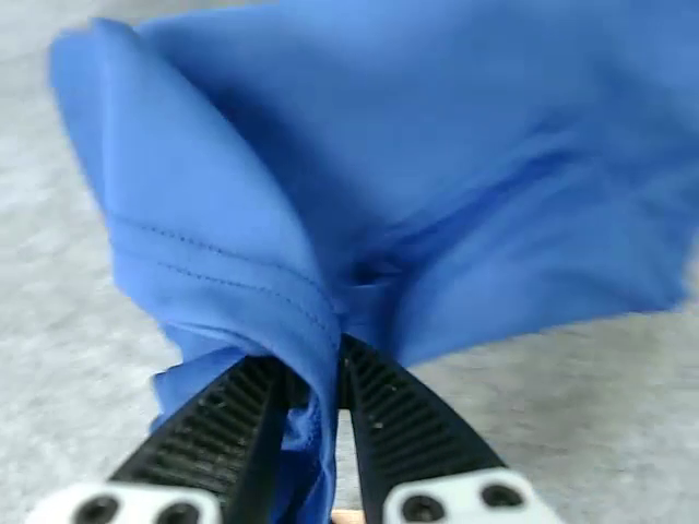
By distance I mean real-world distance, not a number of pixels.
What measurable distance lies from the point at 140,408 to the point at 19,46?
160 millimetres

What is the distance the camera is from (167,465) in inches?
3.26

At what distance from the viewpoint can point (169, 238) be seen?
12.3 centimetres

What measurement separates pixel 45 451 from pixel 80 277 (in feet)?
0.366

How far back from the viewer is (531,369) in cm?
22.9

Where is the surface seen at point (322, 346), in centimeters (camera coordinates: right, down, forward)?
(-0.4, 2.1, 12.1)

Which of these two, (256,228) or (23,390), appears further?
(23,390)

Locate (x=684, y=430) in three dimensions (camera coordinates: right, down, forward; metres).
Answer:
(0.175, 0.087, 0.250)

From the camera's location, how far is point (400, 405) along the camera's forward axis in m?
0.097

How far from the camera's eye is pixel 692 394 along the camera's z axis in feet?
0.780

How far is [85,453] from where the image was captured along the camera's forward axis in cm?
25.3

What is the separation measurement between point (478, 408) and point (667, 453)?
0.109 metres

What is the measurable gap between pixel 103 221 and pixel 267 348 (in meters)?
0.113

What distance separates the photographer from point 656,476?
0.267 m

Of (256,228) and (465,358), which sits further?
(465,358)

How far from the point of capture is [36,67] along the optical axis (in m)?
0.165

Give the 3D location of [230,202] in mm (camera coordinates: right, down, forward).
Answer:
(-27, -14, 123)

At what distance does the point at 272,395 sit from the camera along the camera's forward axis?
0.343ft

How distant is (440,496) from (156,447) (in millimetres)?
48

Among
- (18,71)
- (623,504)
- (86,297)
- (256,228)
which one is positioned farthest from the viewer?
(623,504)

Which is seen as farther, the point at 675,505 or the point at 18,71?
the point at 675,505

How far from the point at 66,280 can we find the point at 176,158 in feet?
0.376

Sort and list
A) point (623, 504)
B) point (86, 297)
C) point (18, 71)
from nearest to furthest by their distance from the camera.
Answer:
point (18, 71) < point (86, 297) < point (623, 504)
